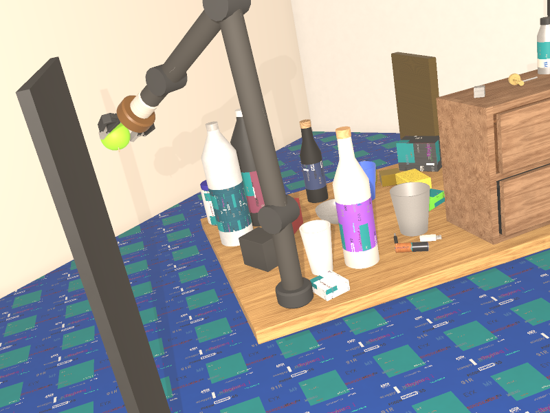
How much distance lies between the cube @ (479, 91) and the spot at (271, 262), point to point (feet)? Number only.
1.9
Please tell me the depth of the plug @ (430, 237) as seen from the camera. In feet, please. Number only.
4.3
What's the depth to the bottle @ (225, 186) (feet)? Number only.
4.7
